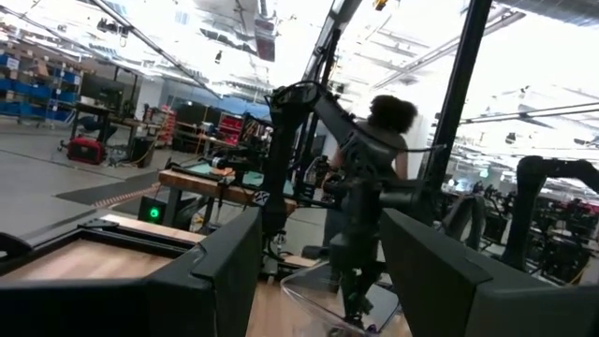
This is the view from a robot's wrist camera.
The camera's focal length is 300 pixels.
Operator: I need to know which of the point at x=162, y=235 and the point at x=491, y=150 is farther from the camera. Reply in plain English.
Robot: It's the point at x=491, y=150.
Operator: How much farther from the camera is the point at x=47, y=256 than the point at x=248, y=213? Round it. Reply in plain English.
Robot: Around 0.45m, I think.
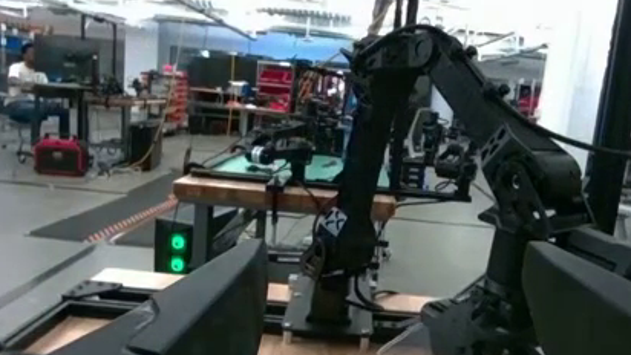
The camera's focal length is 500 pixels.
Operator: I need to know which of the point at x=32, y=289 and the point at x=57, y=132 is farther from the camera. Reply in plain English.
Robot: It's the point at x=57, y=132.
